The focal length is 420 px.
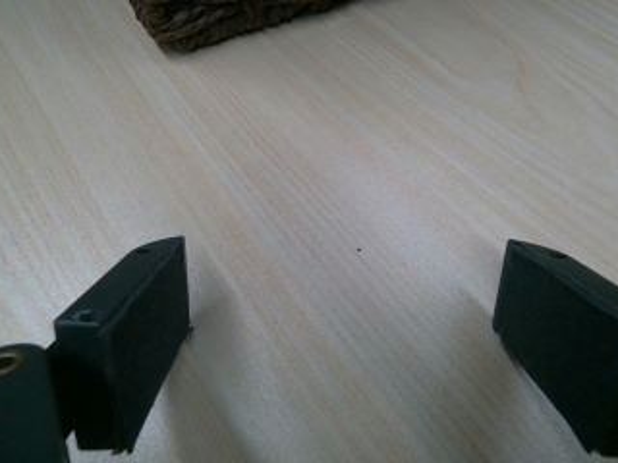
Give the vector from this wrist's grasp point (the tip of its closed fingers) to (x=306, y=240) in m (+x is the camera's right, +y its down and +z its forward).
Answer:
(-0.007, -0.004, 0.002)

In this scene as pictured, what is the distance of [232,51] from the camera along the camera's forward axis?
15.3 centimetres

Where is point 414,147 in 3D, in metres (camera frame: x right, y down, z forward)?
(0.033, -0.026, 0.131)

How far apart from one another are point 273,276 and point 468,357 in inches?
2.01

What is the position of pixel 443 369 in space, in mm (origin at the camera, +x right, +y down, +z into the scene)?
(31, 32, 98)

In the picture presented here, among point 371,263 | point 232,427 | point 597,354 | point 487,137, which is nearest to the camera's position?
point 597,354

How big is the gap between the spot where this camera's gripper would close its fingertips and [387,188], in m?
0.027

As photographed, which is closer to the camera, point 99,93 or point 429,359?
point 429,359

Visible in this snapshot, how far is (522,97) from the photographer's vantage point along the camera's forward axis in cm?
14.3

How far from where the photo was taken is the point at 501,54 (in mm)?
154

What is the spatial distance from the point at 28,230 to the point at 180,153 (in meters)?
0.047

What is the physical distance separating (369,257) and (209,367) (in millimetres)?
49

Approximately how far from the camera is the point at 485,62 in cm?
15.2

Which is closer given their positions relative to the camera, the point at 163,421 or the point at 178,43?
the point at 163,421

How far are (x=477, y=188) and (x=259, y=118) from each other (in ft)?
0.233

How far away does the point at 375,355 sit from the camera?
0.099 m

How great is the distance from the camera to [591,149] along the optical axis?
0.132 m

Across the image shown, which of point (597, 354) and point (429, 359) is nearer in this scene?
point (597, 354)

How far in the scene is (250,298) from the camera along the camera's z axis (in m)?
0.106

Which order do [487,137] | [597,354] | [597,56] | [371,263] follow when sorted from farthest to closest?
1. [597,56]
2. [487,137]
3. [371,263]
4. [597,354]

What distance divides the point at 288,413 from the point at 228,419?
0.043 feet

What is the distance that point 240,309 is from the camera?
0.104 meters

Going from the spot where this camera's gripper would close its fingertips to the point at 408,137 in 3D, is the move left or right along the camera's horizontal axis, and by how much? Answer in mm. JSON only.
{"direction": "right", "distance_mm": 25}

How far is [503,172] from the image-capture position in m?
0.127

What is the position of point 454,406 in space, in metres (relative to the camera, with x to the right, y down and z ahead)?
(0.032, 0.039, 0.094)

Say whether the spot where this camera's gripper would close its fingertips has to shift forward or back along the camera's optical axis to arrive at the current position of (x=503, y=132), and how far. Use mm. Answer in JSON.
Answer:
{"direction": "forward", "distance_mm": 22}

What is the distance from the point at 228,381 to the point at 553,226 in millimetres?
96
